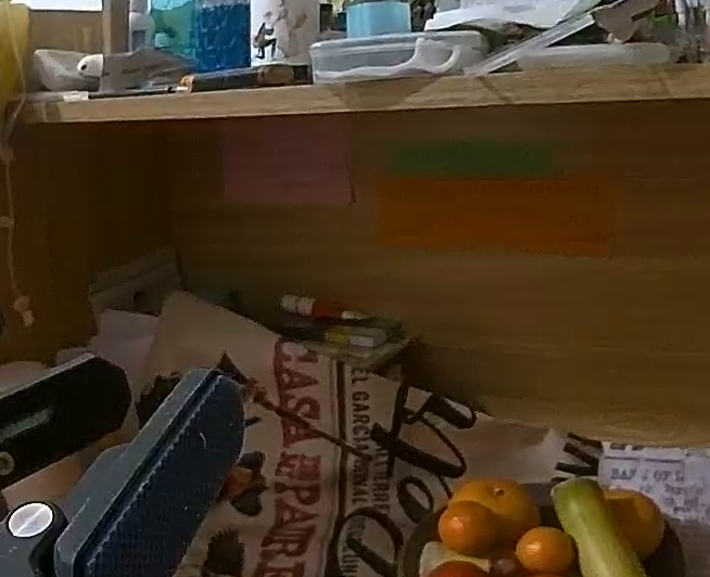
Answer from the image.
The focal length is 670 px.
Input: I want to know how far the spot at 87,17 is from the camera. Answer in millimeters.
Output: 572
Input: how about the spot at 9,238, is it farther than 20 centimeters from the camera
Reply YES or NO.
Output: YES.
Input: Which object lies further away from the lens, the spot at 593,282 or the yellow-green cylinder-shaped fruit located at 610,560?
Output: spot at 593,282
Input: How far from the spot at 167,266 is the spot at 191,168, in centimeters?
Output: 11
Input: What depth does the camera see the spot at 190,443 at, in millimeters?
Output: 90
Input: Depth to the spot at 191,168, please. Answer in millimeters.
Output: 687
